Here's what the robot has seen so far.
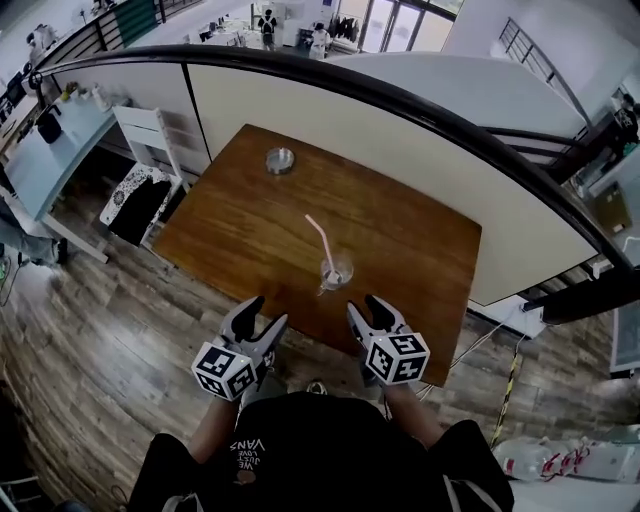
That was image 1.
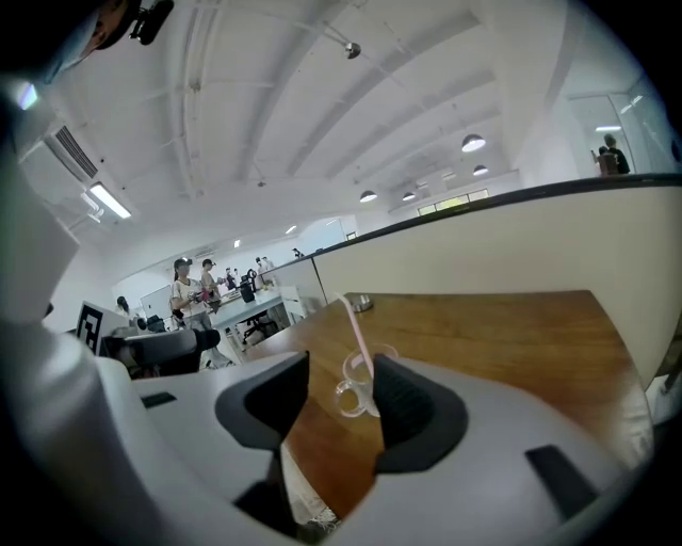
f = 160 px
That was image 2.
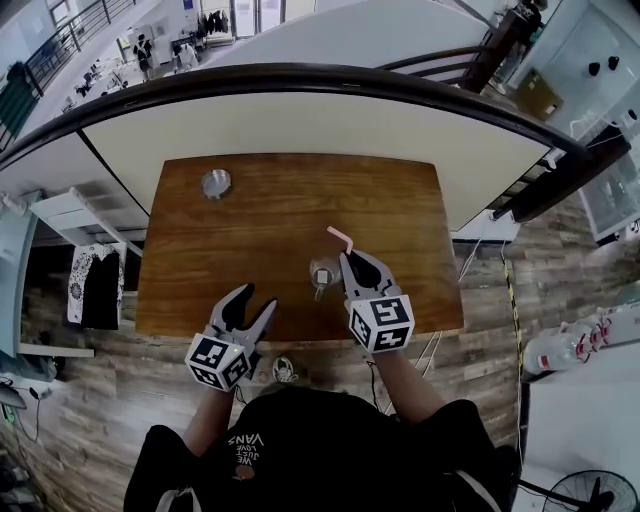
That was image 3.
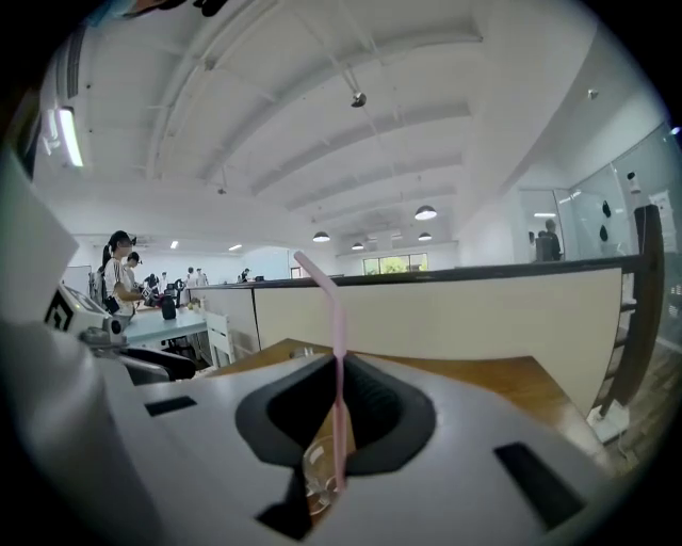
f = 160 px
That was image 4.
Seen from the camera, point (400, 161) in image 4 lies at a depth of 3.26 m.
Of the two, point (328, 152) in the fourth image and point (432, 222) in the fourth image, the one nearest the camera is point (328, 152) in the fourth image.
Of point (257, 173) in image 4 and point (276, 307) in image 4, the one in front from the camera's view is point (276, 307) in image 4.
